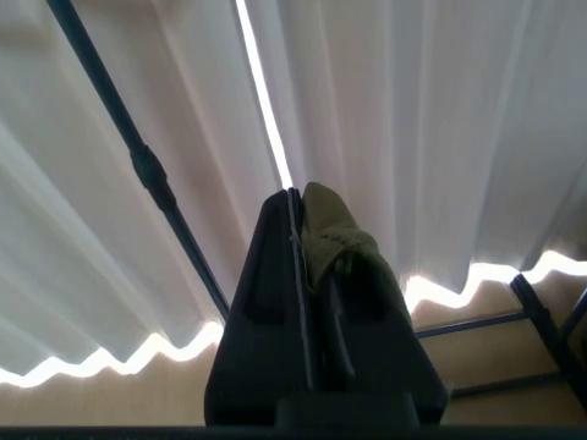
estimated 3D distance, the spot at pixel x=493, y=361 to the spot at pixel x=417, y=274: 28.6 centimetres.
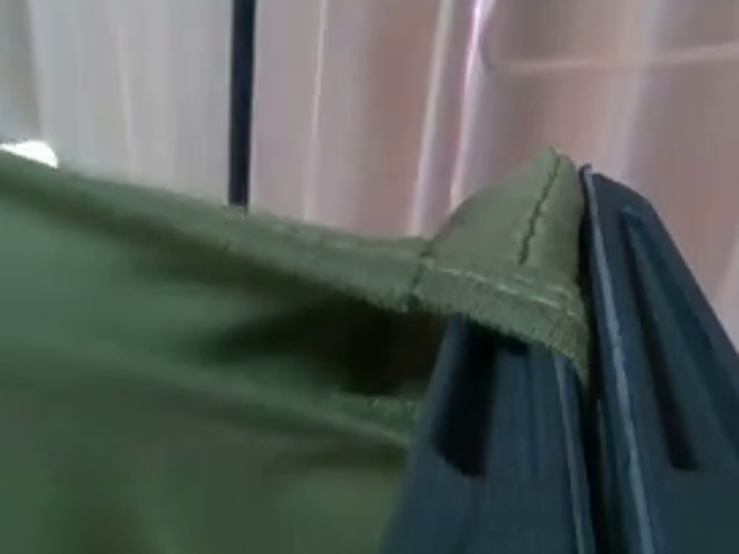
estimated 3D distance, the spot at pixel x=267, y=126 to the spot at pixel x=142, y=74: 22.1 centimetres.
